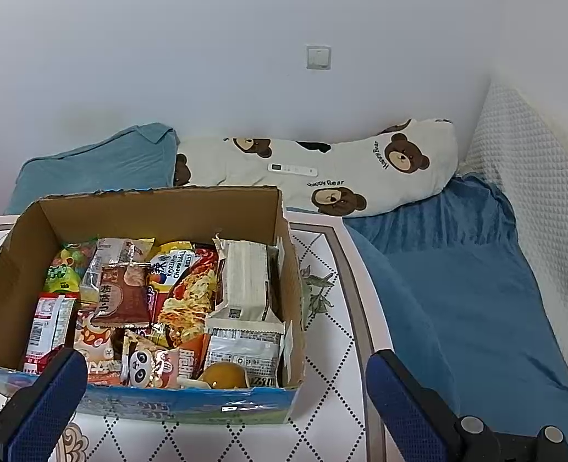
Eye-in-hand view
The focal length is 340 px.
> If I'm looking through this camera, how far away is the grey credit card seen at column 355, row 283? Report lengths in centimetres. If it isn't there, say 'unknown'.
unknown
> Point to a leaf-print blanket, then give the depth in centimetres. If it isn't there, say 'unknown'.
unknown
> I'd like to know the distance between the bear-print pillow seen at column 337, row 166 and the spot at pixel column 40, row 104. Report lengths in centimetres. If it isn't there, say 'unknown'.
Straight line: 119.7cm.
